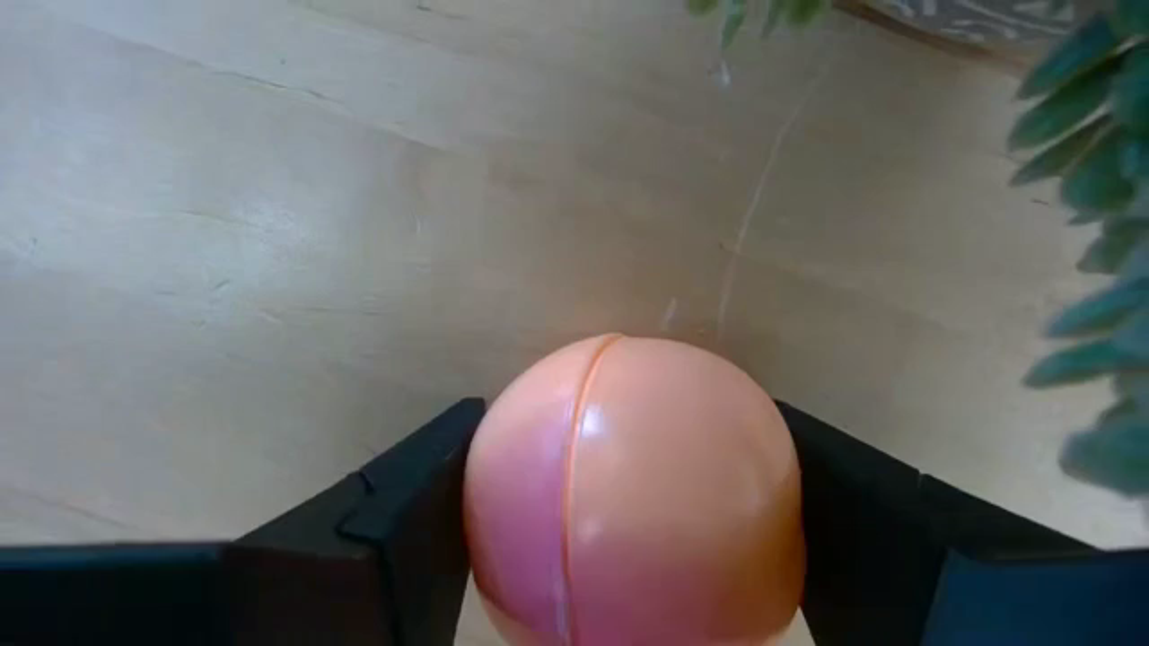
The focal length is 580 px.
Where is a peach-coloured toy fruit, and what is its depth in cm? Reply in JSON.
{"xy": [632, 505], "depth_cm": 7.3}
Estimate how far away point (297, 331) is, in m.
0.109
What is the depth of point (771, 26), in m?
0.098
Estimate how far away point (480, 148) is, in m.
0.103
